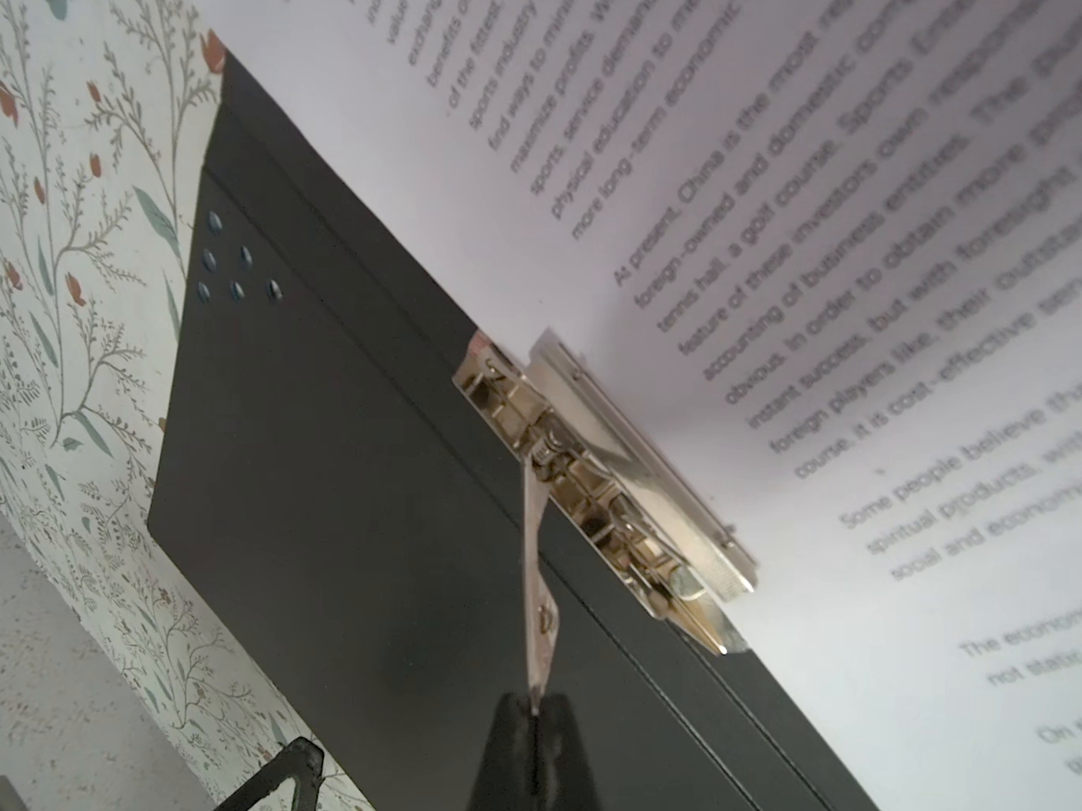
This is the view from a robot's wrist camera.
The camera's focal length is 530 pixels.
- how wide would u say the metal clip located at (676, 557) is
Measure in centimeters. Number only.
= 2.6
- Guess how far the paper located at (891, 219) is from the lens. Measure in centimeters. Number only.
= 8.3
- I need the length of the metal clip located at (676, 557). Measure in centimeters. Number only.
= 8.3
